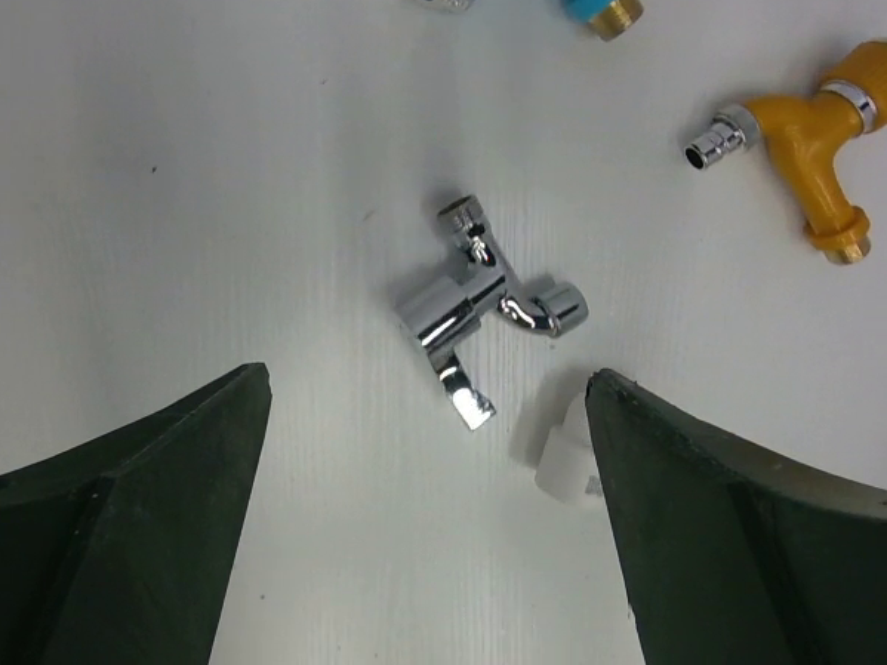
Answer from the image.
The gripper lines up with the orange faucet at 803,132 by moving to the right.
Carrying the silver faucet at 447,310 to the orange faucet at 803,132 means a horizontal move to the right in the frame.
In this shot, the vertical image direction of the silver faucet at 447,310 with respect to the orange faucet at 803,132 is down.
